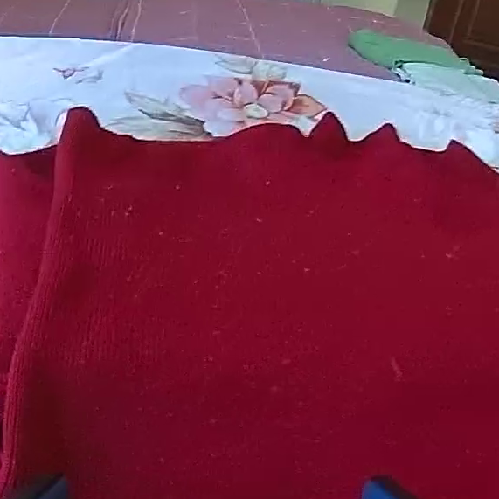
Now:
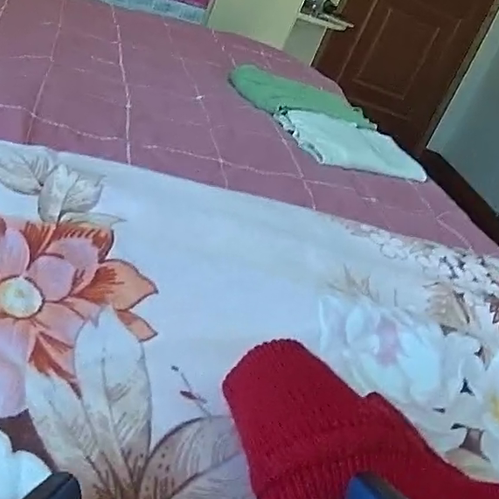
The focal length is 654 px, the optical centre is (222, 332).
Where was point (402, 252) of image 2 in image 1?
[473, 105]
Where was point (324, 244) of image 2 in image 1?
[420, 98]
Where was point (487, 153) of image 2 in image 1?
out of view
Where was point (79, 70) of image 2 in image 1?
[221, 46]
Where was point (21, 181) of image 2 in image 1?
[239, 68]
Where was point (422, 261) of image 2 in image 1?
[487, 109]
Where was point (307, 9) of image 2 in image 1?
out of view
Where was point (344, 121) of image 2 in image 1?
[454, 69]
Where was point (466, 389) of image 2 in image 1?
out of view
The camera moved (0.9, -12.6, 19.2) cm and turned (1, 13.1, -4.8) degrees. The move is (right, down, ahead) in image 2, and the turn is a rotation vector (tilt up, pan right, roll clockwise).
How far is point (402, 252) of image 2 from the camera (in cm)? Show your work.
In image 1: (473, 105)
Lens distortion: too large to triangulate
Depth by eye ≈ 34.9 cm
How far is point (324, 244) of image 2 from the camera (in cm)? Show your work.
In image 1: (420, 98)
Lens distortion: too large to triangulate
Depth by eye ≈ 32.0 cm
